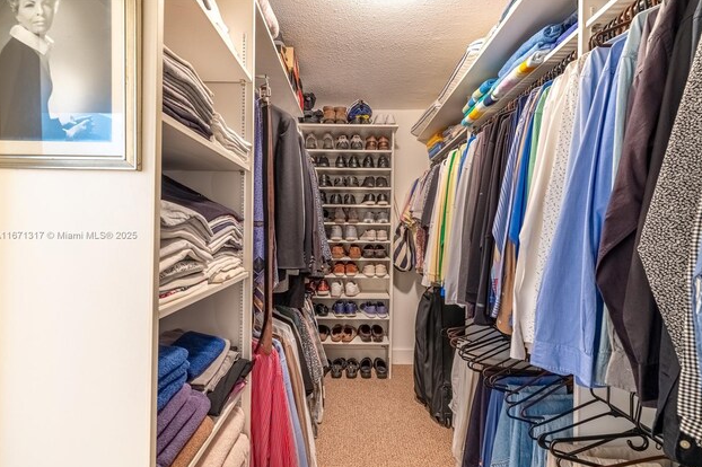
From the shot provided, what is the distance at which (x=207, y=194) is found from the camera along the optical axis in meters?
1.05

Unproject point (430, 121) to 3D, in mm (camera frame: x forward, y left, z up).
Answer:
(2234, -545, 769)

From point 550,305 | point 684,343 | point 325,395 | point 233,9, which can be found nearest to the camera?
point 684,343

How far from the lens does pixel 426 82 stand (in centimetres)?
232

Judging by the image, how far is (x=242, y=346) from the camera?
102 centimetres

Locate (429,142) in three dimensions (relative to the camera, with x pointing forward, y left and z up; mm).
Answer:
(2522, -607, 703)

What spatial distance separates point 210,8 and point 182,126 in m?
0.37

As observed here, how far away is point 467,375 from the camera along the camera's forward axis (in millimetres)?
1470

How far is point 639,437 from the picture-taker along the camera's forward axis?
2.65 ft

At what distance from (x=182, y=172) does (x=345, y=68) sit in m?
1.51

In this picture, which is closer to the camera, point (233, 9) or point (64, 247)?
point (64, 247)

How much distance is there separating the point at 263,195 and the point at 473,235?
72 cm

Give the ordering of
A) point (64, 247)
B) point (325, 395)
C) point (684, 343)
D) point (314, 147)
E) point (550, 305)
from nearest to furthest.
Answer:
point (684, 343)
point (64, 247)
point (550, 305)
point (325, 395)
point (314, 147)

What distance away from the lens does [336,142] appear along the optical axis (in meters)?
2.65

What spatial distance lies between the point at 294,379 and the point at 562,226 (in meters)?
1.17

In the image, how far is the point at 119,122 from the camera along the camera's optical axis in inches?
20.4

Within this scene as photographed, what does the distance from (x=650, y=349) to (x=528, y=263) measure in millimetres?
319

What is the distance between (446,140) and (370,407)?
1.81 meters

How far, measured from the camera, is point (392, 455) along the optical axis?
1.64m

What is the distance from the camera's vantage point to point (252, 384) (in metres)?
1.11

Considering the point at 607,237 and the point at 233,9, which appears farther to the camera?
the point at 233,9

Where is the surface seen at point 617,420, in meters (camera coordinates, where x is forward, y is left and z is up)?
(0.80, -0.66, -0.46)
